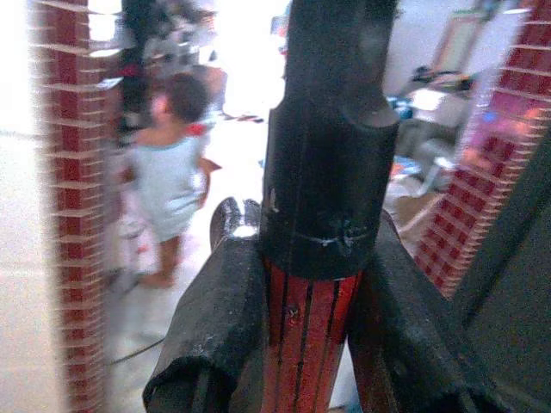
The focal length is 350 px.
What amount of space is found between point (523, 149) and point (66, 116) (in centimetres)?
88.9

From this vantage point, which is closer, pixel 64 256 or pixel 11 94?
pixel 11 94

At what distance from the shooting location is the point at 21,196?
20.03 inches

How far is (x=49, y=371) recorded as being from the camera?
65.6cm

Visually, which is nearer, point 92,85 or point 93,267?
point 92,85

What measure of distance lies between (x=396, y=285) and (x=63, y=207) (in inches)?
22.91

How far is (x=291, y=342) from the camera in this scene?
0.074 metres

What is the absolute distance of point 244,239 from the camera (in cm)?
7.3

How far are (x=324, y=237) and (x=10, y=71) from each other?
0.528m

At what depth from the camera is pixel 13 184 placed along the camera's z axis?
1.633ft

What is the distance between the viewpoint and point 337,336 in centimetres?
7.5

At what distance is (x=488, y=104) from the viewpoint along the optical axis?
88.0 cm

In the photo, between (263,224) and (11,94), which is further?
(11,94)

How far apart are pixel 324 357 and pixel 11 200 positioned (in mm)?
591

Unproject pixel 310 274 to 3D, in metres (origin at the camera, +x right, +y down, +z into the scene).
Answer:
(0.006, 0.013, 0.064)

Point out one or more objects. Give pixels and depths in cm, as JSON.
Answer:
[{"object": "red handle", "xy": [307, 330], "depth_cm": 7.2}]

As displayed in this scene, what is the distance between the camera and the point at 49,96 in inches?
17.40

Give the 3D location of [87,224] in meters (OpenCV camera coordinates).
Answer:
(-0.306, 0.033, 0.551)
